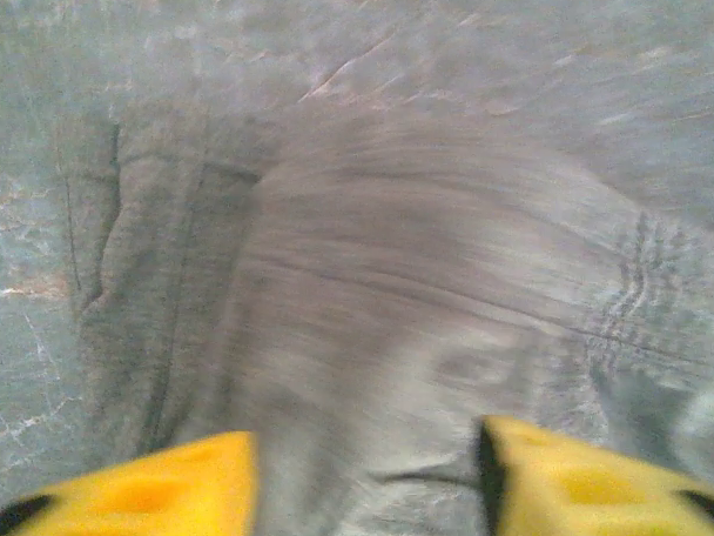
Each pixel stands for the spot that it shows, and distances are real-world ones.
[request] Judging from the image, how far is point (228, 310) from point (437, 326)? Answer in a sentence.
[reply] It's about 88 millimeters.
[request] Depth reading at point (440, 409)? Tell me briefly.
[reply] Maybe 201 millimeters.
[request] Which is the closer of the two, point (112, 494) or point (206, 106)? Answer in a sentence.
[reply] Point (112, 494) is in front.
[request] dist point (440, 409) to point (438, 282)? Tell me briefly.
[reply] roughly 55 millimeters
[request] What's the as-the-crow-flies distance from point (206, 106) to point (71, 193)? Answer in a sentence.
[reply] It's about 60 millimeters.
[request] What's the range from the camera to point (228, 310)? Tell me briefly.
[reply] About 185 millimeters from the camera.
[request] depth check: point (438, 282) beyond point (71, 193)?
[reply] Yes
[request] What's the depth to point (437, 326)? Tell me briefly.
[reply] Estimated at 200 millimeters.
